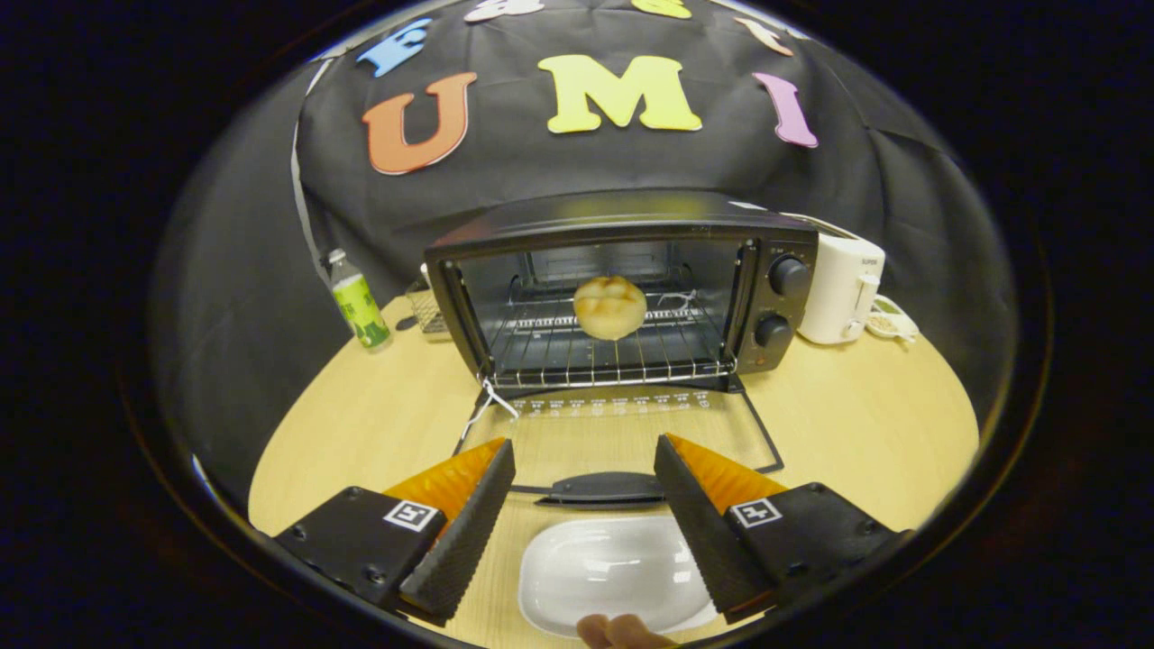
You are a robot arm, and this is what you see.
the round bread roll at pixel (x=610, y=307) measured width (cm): 6.5
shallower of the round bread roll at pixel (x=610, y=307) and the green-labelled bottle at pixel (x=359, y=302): round bread roll
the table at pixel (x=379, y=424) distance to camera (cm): 27.3
